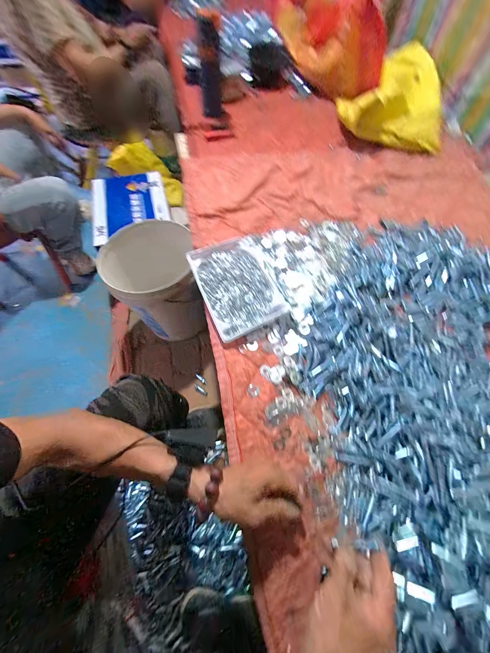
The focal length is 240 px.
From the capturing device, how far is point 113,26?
759 millimetres

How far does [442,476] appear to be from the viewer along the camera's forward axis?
13.89 inches

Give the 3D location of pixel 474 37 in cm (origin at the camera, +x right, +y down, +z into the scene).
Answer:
(63.6, -80.3, 66.1)

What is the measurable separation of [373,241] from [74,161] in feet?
4.455

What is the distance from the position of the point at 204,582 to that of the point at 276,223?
970mm

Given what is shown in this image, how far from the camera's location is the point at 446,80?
2.490 feet

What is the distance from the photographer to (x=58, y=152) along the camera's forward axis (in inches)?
41.50

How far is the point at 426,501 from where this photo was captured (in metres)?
0.351

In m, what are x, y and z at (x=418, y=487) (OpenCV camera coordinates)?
(0.262, 0.243, 0.359)

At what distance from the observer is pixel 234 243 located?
0.578m

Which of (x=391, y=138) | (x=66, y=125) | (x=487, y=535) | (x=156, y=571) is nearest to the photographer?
(x=487, y=535)

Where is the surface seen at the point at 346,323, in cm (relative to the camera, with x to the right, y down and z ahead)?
(19.4, -0.5, 45.7)

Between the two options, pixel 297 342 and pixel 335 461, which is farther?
pixel 297 342

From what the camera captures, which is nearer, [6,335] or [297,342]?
[297,342]

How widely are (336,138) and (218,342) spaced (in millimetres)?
731

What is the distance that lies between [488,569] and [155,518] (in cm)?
71.8

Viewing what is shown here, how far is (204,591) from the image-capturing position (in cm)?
62.1

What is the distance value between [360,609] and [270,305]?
432 millimetres

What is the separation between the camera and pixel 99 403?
0.389m

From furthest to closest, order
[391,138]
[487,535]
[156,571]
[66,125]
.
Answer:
[66,125]
[391,138]
[156,571]
[487,535]

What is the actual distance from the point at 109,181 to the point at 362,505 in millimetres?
1232

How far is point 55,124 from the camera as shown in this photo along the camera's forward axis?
955 mm
